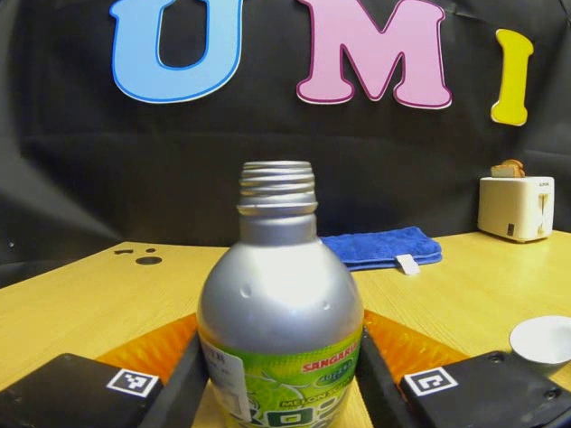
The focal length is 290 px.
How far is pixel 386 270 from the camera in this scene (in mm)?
467

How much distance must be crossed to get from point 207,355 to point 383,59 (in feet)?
1.921

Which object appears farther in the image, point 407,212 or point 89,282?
point 407,212

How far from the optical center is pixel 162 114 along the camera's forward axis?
1.590ft

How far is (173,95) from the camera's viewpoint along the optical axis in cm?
46.8

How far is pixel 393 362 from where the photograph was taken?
91 millimetres

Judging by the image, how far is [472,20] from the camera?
41.8 cm

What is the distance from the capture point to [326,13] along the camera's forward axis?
1.414 ft

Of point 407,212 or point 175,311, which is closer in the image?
point 175,311

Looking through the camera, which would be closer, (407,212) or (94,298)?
(94,298)

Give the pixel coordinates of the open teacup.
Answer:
[551,339]

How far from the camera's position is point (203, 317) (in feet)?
0.328

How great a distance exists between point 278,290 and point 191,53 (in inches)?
21.35

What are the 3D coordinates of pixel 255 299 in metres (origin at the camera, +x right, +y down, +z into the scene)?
(-0.010, 0.032, 0.091)

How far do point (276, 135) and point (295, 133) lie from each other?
37mm

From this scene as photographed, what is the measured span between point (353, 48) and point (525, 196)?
0.501 metres

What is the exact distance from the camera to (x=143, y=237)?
0.578m

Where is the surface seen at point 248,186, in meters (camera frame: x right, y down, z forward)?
(-0.013, -0.011, 0.099)
